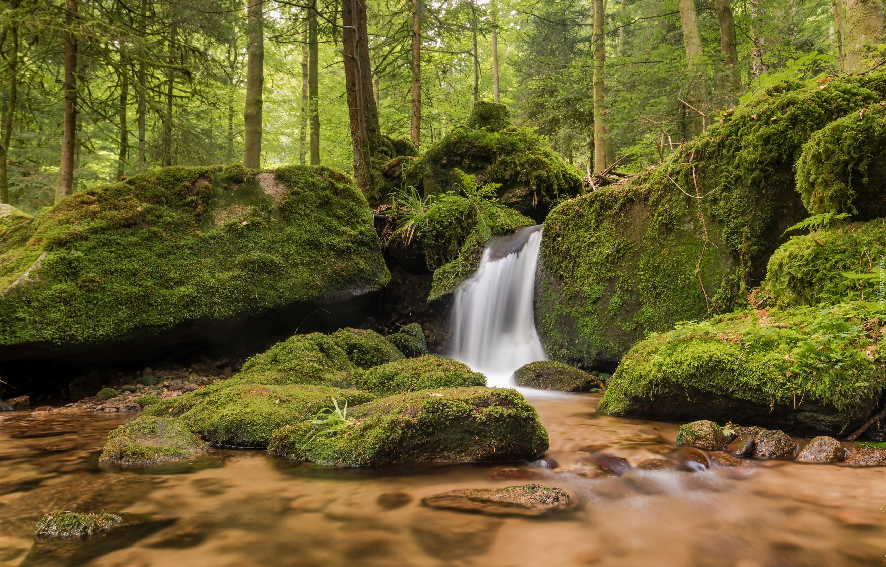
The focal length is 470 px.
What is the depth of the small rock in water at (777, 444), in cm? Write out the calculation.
Opposite edges: (754, 444), (796, 444)
True size ~ 25.3 cm
Size in pixels = 796 - 754 = 42 px
Distance from the camera = focal length * true size / size in pixels = 470 * 25.3 / 42 = 283.1 cm
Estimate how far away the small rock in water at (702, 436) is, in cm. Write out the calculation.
Opposite edges: (677, 432), (728, 439)
True size ~ 33.6 cm
Size in pixels = sqrt((728 - 677)**2 + (439 - 432)**2) = 51 px
Distance from the camera = focal length * true size / size in pixels = 470 * 33.6 / 51 = 309.6 cm
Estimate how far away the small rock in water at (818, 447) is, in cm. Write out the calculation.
Opposite edges: (797, 457), (844, 457)
True size ~ 27.3 cm
Size in pixels = 844 - 797 = 47 px
Distance from the camera = focal length * true size / size in pixels = 470 * 27.3 / 47 = 273.0 cm
